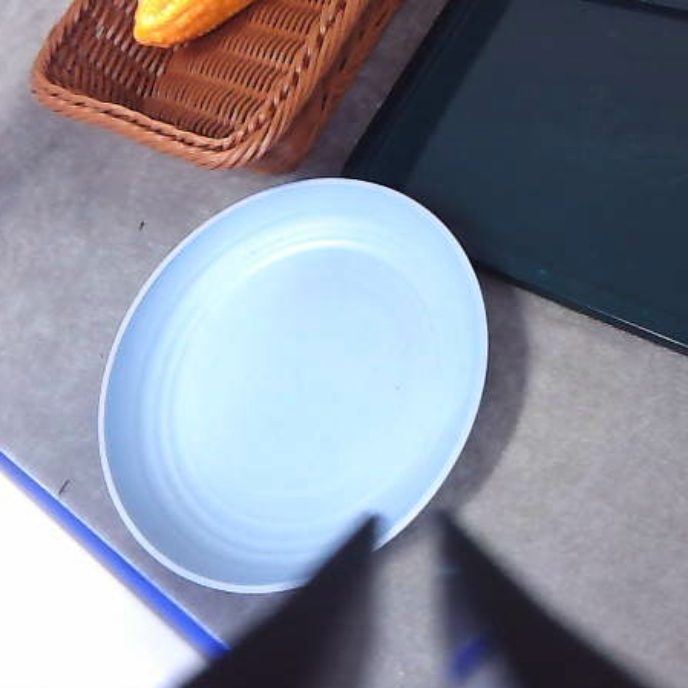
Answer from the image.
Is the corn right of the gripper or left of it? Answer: Left.
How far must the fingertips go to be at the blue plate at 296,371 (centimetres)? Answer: 22.6 cm.
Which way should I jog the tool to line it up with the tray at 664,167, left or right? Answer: Right.
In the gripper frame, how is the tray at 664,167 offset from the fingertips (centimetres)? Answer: Right by 11.2 cm, up by 4.3 cm, forward by 21.0 cm.
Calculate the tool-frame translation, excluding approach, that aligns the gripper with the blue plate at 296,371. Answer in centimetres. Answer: Left by 5.5 cm, down by 5.4 cm.
